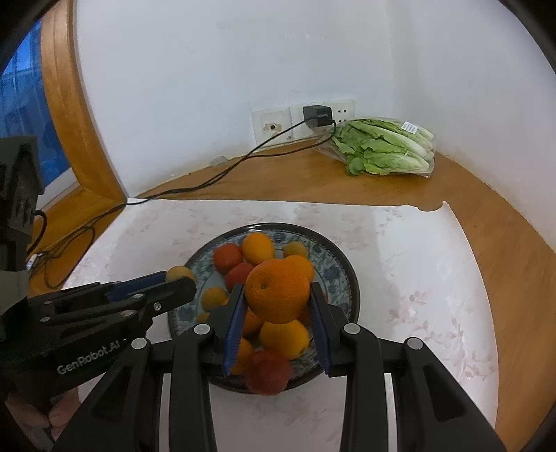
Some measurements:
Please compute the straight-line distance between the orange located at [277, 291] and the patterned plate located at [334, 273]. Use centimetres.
About 11.0 centimetres.
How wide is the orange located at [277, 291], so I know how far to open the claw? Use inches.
Somewhere near 1.3 inches.
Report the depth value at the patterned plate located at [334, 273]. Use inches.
It's about 7.6 inches away.
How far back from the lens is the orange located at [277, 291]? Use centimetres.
Somewhere near 9.9 centimetres.
